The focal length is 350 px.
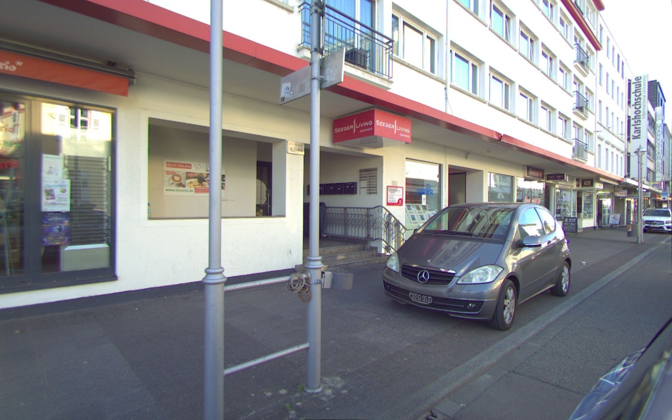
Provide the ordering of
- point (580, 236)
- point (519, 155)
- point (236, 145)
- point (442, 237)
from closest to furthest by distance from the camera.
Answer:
point (442, 237)
point (236, 145)
point (519, 155)
point (580, 236)

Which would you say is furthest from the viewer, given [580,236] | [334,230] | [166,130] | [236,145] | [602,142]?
[602,142]

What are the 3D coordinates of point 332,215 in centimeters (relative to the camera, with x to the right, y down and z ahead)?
(3, 27, 1045)

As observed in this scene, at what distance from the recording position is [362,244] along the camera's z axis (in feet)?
30.2

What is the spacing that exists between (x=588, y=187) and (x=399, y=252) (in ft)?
81.6

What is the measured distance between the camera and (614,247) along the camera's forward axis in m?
13.5

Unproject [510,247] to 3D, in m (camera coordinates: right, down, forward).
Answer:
(2.33, 0.52, 4.53)

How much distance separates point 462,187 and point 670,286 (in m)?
10.5

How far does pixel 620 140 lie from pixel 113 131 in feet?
128

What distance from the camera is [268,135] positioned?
6736 mm

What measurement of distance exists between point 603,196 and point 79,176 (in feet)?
123

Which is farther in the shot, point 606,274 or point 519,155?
point 519,155

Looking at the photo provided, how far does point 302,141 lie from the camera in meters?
7.18

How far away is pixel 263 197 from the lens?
9.01 m

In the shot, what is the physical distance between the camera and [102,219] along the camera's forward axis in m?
5.05

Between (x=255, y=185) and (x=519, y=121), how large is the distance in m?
12.4

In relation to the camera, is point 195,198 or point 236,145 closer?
point 195,198

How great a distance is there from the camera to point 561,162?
1562cm

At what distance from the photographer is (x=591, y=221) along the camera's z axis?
2408 cm

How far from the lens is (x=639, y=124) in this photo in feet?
113

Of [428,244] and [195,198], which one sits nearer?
[428,244]

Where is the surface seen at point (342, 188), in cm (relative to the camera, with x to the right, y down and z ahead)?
(31, -48, 1005)

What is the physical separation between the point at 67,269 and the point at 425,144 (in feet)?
29.0
